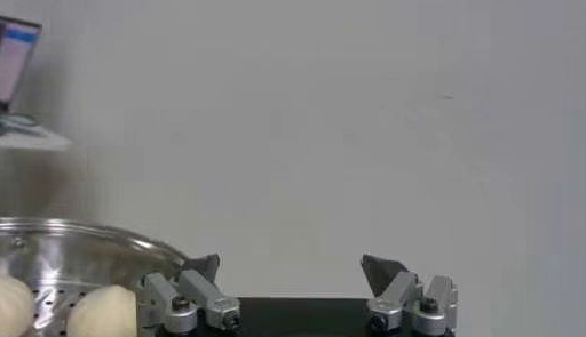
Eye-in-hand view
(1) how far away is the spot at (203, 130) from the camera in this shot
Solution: 66.1 cm.
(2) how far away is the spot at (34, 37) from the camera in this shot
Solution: 95.6 cm.
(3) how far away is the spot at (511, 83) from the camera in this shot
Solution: 39.8 cm.
